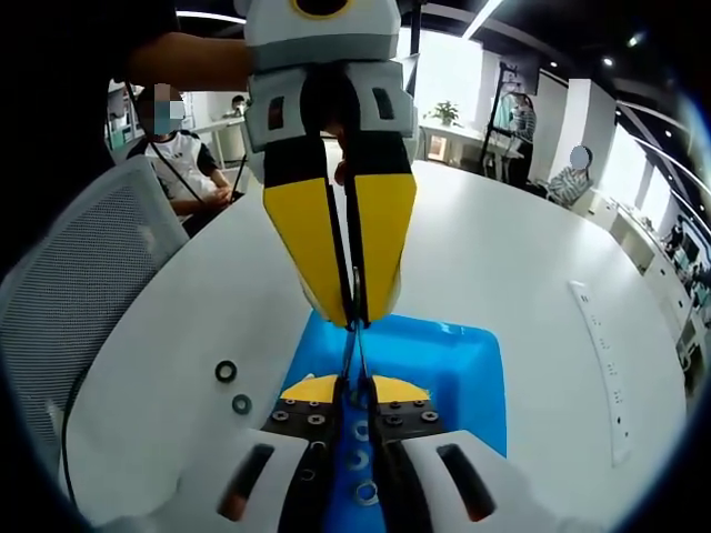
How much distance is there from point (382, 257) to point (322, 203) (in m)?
0.03

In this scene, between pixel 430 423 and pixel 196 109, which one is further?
pixel 196 109

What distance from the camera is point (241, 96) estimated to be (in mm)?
2709

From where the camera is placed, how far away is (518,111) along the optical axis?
3.693 ft

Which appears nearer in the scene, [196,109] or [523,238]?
[523,238]

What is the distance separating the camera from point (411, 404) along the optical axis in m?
0.08

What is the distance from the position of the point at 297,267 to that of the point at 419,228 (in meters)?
0.28

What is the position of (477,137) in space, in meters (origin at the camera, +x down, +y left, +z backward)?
(-1.266, -1.131, -1.729)

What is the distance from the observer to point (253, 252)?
26.1cm

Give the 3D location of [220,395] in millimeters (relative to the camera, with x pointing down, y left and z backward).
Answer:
(93, 102, -136)

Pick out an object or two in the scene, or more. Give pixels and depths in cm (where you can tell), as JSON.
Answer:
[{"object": "tweezers", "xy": [353, 343]}, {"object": "container", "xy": [458, 368], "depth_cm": 15.2}]

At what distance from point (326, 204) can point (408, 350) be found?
0.394ft

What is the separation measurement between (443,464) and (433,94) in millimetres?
3758

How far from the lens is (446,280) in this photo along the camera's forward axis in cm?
24.6

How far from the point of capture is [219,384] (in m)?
0.14

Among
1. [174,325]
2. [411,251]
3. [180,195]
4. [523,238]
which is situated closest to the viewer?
[174,325]

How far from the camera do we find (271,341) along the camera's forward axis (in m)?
0.18

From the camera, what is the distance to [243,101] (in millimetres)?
2697
